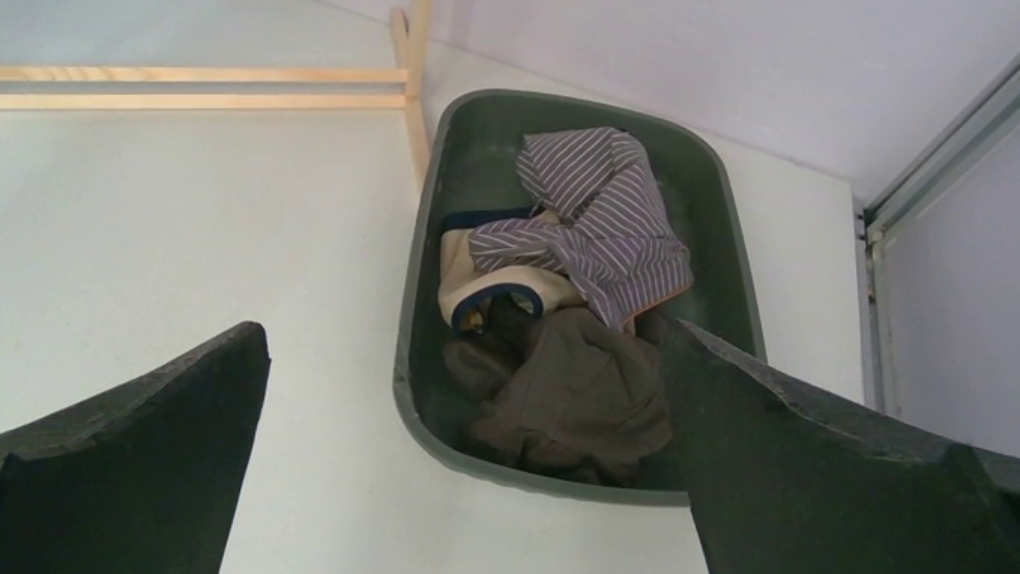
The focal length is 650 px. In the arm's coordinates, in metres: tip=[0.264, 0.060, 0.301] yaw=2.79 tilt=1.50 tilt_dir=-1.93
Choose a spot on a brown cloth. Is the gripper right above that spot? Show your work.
Brown cloth: pixel (561, 373)
Spot straight below the gripper: (410, 564)
Offset right in the image ≈ 0.086 m
Offset up in the image ≈ 0.104 m
Image right, in the arm's axes = (cos(yaw), sin(yaw)) = (cos(2.79), sin(2.79)) = (-0.939, 0.344)
Image up, in the arm's axes = (-sin(yaw), cos(yaw)) = (-0.344, -0.939)
Move = offset right * image right + offset up * image up = 0.086 * (-0.939, 0.344) + 0.104 * (-0.344, -0.939) = (-0.117, -0.068) m
Goal = tip + move = (0.264, 0.060) + (-0.117, -0.068) = (0.147, -0.008) m
Length of the move = sqrt((-0.117)^2 + (-0.068)^2) = 0.135 m
Lined up (within 0.02 m)? 0.135 >= 0.02, so no
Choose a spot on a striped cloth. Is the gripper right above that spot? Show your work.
Striped cloth: pixel (618, 251)
Spot straight below the gripper: (410, 564)
Offset right in the image ≈ 0.132 m
Offset up in the image ≈ 0.193 m
Image right, in the arm's axes = (cos(yaw), sin(yaw)) = (cos(2.79), sin(2.79)) = (-0.939, 0.344)
Image up, in the arm's axes = (-sin(yaw), cos(yaw)) = (-0.344, -0.939)
Move = offset right * image right + offset up * image up = 0.132 * (-0.939, 0.344) + 0.193 * (-0.344, -0.939) = (-0.190, -0.136) m
Goal = tip + move = (0.264, 0.060) + (-0.190, -0.136) = (0.074, -0.076) m
Length of the move = sqrt((-0.190)^2 + (-0.136)^2) = 0.234 m
Lined up (within 0.02 m)? 0.234 >= 0.02, so no
